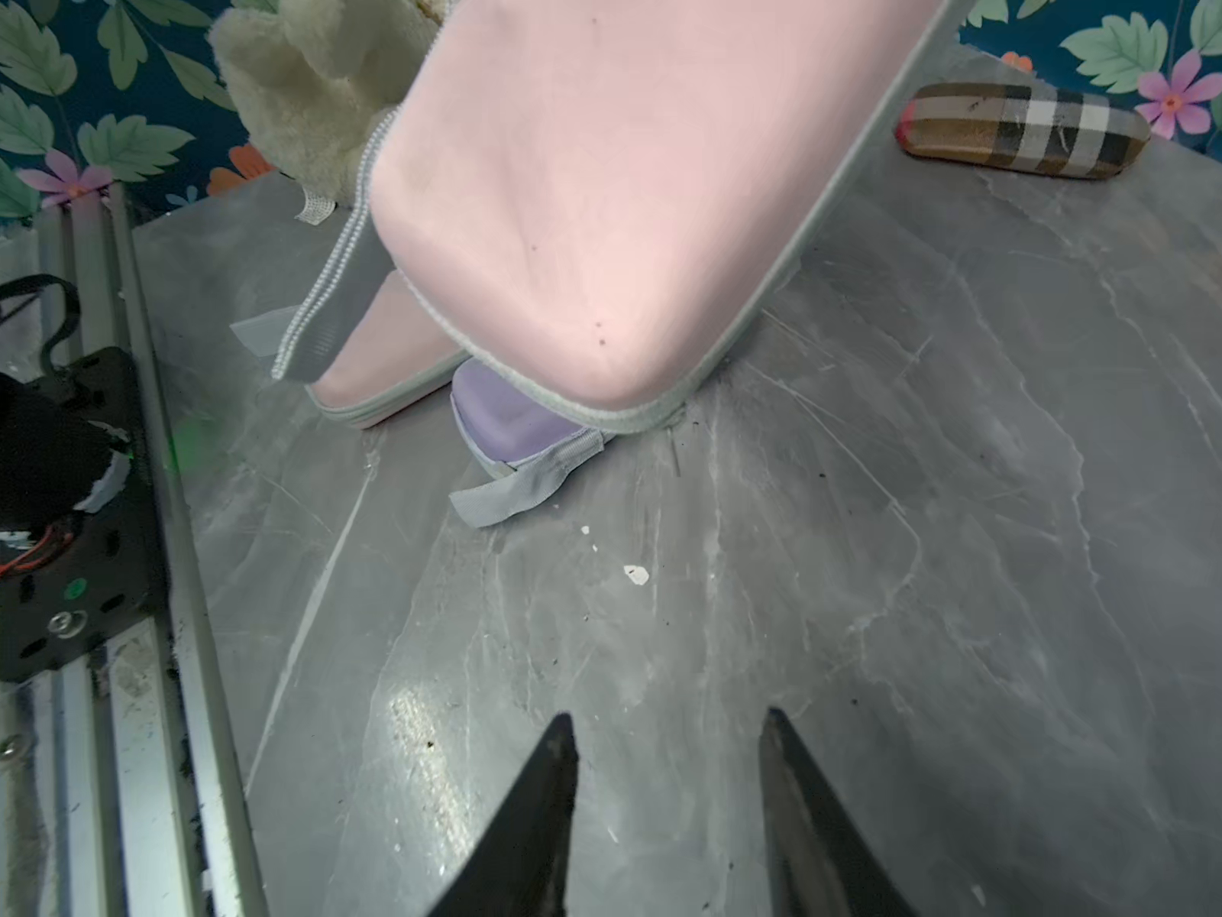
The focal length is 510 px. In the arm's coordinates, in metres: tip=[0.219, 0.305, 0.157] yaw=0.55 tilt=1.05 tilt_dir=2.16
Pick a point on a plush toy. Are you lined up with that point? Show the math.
Plush toy: pixel (320, 62)
Where the gripper would land if it went straight down: (676, 779)
Error right in the picture ≈ -0.232 m
Error up in the picture ≈ 0.378 m
Picture right, in the arm's axes = (cos(yaw), sin(yaw)) = (cos(0.55), sin(0.55)) = (0.853, 0.523)
Picture up, in the arm's axes = (-sin(yaw), cos(yaw)) = (-0.523, 0.853)
Move = error right · picture right + error up · picture up = -0.232 · (0.853, 0.523) + 0.378 · (-0.523, 0.853) = (-0.396, 0.201) m
Target = tip + move = (0.219, 0.305) + (-0.396, 0.201) = (-0.177, 0.506) m
Distance to move = √((-0.396)² + 0.201²) = 0.444 m
Lined up (within 0.02 m)? 0.444 ≥ 0.02, so no
